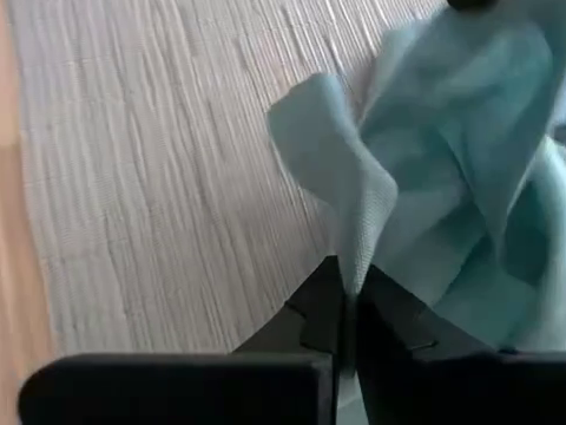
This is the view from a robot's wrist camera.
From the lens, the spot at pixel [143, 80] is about 17.7cm away.
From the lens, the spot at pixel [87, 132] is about 16.8cm away.
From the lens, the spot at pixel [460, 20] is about 14.5cm away.
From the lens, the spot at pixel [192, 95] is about 17.7cm away.
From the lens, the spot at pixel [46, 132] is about 16.7cm away.
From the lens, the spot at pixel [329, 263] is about 9.8cm away.
